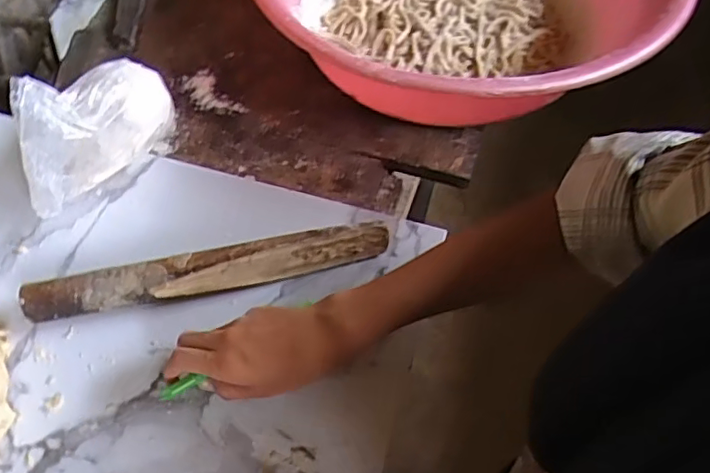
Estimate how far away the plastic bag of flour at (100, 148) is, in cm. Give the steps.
Opposite edges: (18, 148), (175, 117)
Physical size: about 14.4 cm
Size in the image = sqrt((175 - 18)^2 + (148 - 117)^2) = 160 px
Focal length: about 590 px
Depth = focal length * physical size / size in the image = 590 * 14.4 / 160 = 53.1 cm
